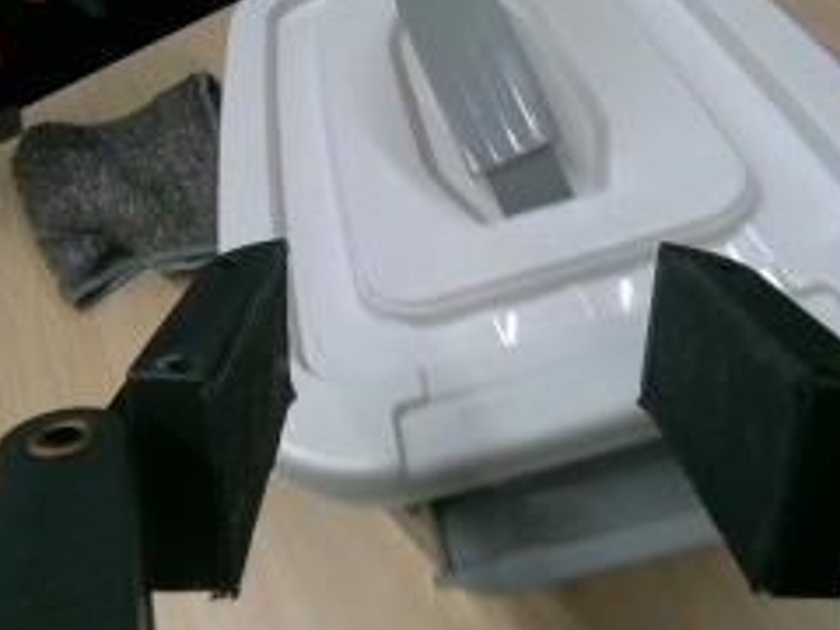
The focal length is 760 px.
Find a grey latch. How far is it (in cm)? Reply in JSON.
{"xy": [484, 85], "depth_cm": 19.8}
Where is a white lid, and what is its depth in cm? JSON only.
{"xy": [470, 309], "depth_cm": 17.5}
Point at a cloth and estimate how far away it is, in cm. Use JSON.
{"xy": [113, 180], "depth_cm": 41.6}
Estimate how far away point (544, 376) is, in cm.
15.8
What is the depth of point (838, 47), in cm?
40.3
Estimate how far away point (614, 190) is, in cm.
18.8
